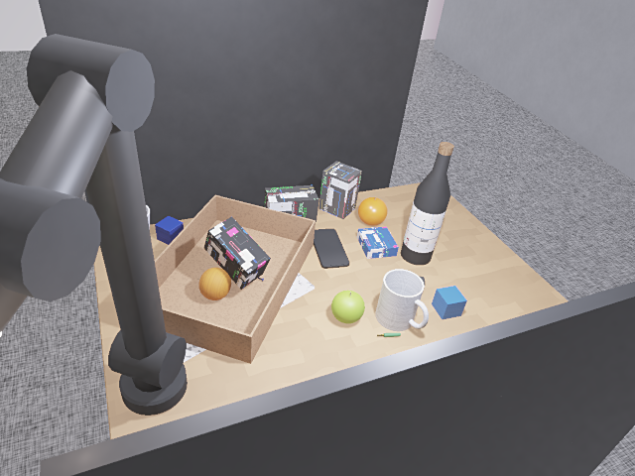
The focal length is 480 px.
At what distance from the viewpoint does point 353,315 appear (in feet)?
3.11

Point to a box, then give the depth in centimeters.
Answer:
(236,252), 94.4 centimeters

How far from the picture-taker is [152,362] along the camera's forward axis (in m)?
0.72

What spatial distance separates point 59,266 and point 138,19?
0.96 meters

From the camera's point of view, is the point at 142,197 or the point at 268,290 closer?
the point at 142,197

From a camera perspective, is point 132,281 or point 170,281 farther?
point 170,281

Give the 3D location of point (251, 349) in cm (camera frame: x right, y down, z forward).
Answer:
(-11.9, 20.0, 86.1)

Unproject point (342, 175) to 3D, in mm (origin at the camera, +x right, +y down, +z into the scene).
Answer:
(64, -161, 1222)

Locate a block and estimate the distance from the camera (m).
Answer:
[168, 229], 1.103 m

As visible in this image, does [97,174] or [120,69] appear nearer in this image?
[120,69]

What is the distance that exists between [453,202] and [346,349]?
657 millimetres

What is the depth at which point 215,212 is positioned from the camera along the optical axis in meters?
1.20

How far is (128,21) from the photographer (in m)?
1.12

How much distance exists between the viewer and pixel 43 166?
1.256 feet

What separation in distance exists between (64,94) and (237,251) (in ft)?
1.77

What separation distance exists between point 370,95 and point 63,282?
1.28 m

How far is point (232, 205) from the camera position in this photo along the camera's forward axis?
1.18 meters

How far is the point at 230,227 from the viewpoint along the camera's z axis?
971mm

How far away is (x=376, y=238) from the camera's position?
1.18 metres
